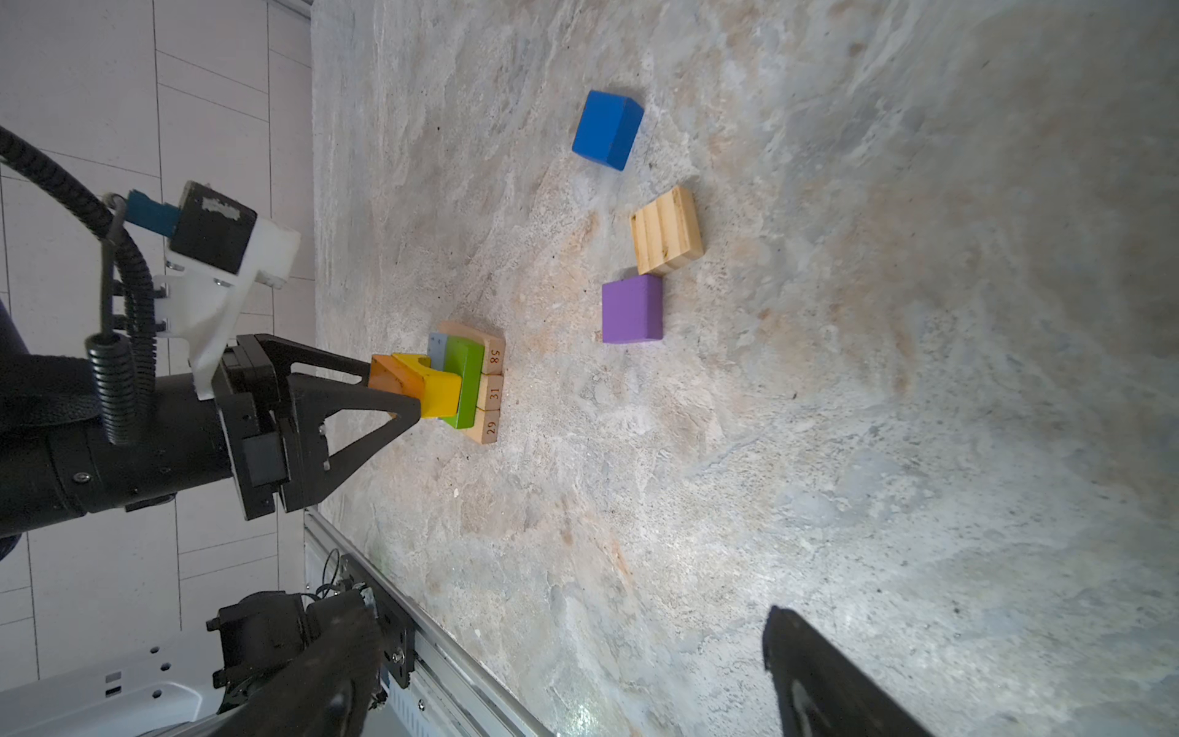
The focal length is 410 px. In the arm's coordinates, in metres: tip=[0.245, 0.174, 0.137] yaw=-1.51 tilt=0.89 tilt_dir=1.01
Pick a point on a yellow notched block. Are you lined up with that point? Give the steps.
Yellow notched block: pixel (439, 392)
Where the gripper would land if lowered vertically: (765, 519)
Gap right in the picture: about -0.200 m
Gap up in the picture: about 0.056 m
Picture right, in the arm's axes = (cos(yaw), sin(yaw)) = (cos(-1.51), sin(-1.51)) = (0.061, -0.998)
Picture up, in the arm's axes = (-sin(yaw), cos(yaw)) = (0.998, 0.061)
Move = gap right * picture right + gap up * picture up = -0.200 * (0.061, -0.998) + 0.056 * (0.998, 0.061) = (0.044, 0.203) m
Goal = tip + move = (0.245, 0.174) + (0.044, 0.203) = (0.289, 0.377) m
Length of the move = sqrt(0.044^2 + 0.203^2) = 0.208 m
Lined up (within 0.02 m)? 0.208 >= 0.02, so no
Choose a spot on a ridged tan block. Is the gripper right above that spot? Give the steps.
Ridged tan block: pixel (667, 229)
Where the gripper would land if lowered vertically: (765, 519)
Gap right in the picture: about -0.037 m
Gap up in the picture: about 0.127 m
Picture right, in the arm's axes = (cos(yaw), sin(yaw)) = (cos(-1.51), sin(-1.51)) = (0.061, -0.998)
Picture up, in the arm's axes = (-sin(yaw), cos(yaw)) = (0.998, 0.061)
Move = gap right * picture right + gap up * picture up = -0.037 * (0.061, -0.998) + 0.127 * (0.998, 0.061) = (0.124, 0.045) m
Goal = tip + move = (0.245, 0.174) + (0.124, 0.045) = (0.369, 0.219) m
Length of the move = sqrt(0.124^2 + 0.045^2) = 0.132 m
Lined up (within 0.02 m)? 0.132 >= 0.02, so no
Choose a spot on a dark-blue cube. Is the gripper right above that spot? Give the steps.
Dark-blue cube: pixel (606, 130)
Where the gripper would land if lowered vertically: (765, 519)
Gap right in the picture: about -0.071 m
Gap up in the picture: about 0.185 m
Picture right, in the arm's axes = (cos(yaw), sin(yaw)) = (cos(-1.51), sin(-1.51)) = (0.061, -0.998)
Picture up, in the arm's axes = (-sin(yaw), cos(yaw)) = (0.998, 0.061)
Move = gap right * picture right + gap up * picture up = -0.071 * (0.061, -0.998) + 0.185 * (0.998, 0.061) = (0.180, 0.082) m
Goal = tip + move = (0.245, 0.174) + (0.180, 0.082) = (0.425, 0.256) m
Length of the move = sqrt(0.180^2 + 0.082^2) = 0.198 m
Lined up (within 0.02 m)? 0.198 >= 0.02, so no
